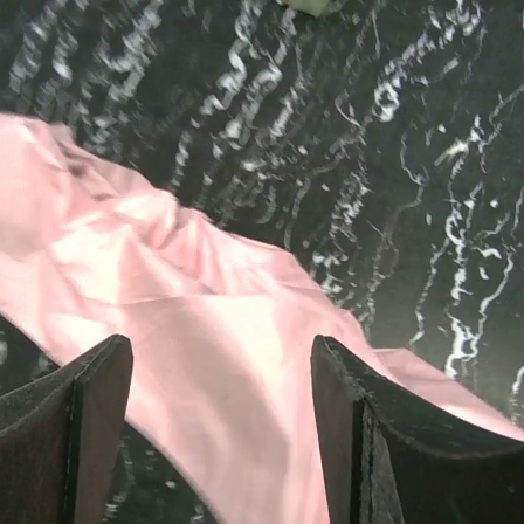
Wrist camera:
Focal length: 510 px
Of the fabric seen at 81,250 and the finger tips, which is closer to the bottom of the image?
The finger tips are nearer the bottom of the image than the fabric seen at 81,250.

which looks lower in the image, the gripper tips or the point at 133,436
In the image, the point at 133,436 appears lower than the gripper tips.

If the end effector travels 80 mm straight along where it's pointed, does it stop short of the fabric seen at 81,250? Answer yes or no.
Yes.

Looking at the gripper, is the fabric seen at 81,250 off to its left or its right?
Left for the fabric seen at 81,250.

